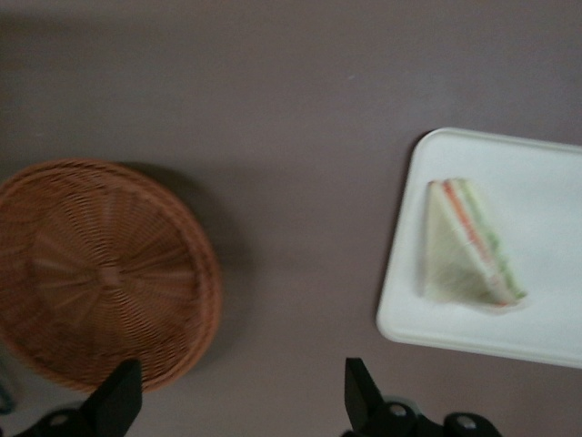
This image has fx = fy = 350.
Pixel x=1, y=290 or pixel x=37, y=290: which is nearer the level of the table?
pixel x=37, y=290
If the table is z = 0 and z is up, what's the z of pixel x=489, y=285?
7.4 cm
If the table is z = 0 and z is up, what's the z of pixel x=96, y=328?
1.6 cm
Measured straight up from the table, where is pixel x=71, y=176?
4.2 cm
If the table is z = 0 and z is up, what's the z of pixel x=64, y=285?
1.5 cm
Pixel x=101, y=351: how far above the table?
2.2 cm
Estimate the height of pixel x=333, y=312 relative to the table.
0.0 cm
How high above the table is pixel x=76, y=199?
1.6 cm
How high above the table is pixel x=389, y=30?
0.0 cm
